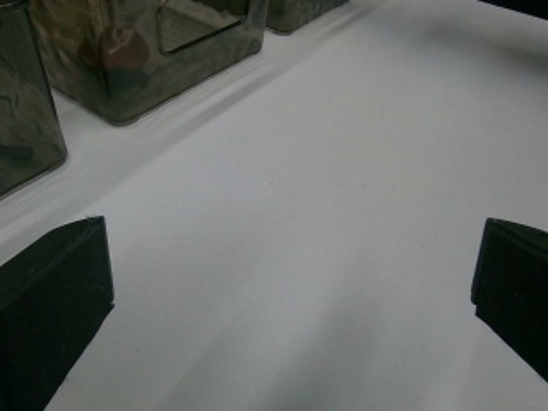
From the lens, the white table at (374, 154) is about 0.231 m away.
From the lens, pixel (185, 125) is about 0.221 m away.
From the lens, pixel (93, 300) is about 0.075 m away.
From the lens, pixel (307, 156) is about 0.219 m away.
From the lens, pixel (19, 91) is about 0.147 m away.
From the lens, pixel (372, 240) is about 0.184 m away.
